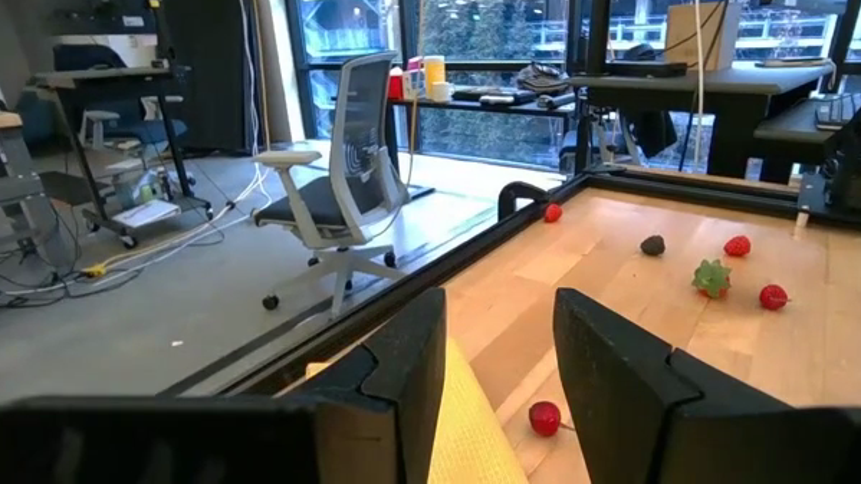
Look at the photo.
If a finger tracing straight across the picture must touch the red berry at 545,411 before the red fruit at 775,298, does it start from the right or left?

left

Is it false or true that the red berry at 545,411 lies on the side of the red fruit at 775,298 opposite the left?

false

If a waterline drawn on the image rose steadily from its bottom edge, which of the red berry at 545,411 or the red fruit at 775,298 would it reach last?

the red fruit

